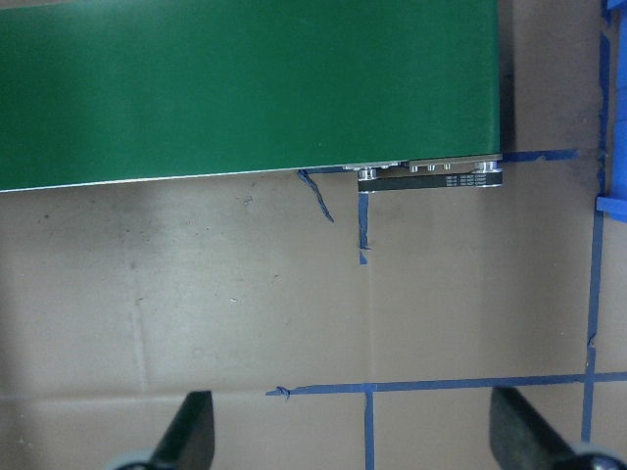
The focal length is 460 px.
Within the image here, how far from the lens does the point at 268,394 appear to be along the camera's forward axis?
0.505 meters

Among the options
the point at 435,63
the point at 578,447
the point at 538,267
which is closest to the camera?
the point at 435,63

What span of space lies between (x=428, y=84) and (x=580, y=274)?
26.5cm

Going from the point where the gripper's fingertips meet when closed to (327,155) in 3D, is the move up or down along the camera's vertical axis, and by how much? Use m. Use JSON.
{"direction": "up", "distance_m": 0.126}

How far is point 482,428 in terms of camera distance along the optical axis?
506 millimetres

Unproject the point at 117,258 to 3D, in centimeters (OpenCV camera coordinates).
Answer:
(-21.1, 2.5, 48.4)

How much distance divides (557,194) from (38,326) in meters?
0.569

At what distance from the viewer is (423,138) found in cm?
38.6

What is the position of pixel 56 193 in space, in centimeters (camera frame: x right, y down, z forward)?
(-27.0, -4.3, 47.3)

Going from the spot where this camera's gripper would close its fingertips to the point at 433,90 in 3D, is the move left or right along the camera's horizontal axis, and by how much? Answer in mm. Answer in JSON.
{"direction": "right", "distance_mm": 87}

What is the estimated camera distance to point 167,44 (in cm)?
38.2

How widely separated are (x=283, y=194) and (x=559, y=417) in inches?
15.39

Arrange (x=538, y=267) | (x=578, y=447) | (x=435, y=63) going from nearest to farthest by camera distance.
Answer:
(x=435, y=63), (x=538, y=267), (x=578, y=447)

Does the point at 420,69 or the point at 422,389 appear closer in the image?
the point at 420,69

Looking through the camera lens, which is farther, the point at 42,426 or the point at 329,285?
the point at 42,426

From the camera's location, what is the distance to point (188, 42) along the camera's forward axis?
381 mm

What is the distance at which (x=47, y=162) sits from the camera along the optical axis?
40.0cm

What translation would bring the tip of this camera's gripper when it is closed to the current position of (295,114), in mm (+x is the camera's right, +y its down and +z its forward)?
(-29, -161, 228)

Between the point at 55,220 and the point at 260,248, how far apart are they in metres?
0.217

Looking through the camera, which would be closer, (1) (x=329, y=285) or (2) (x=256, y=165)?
(2) (x=256, y=165)

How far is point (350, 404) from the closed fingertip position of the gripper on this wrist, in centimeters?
37.0

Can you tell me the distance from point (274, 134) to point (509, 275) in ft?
0.933

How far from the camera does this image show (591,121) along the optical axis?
44.9cm

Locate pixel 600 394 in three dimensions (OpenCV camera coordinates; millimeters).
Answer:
(312, 175, 497)

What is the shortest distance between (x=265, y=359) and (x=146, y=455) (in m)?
0.184

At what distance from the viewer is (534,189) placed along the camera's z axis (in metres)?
0.462

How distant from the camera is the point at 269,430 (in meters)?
0.512
